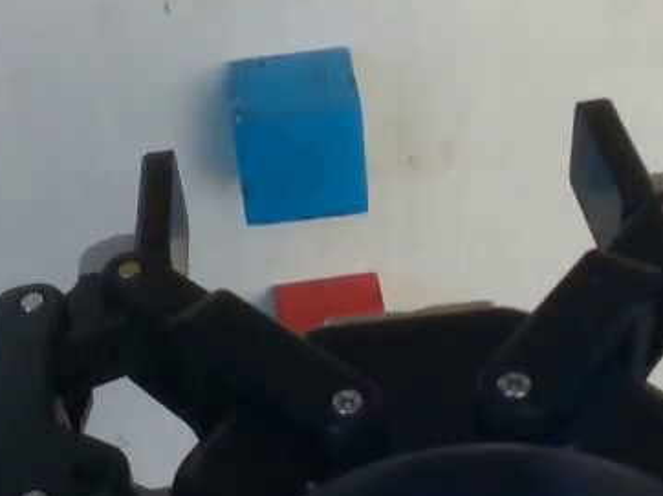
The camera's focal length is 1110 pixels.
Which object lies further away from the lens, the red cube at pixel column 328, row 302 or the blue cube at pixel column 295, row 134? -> The red cube
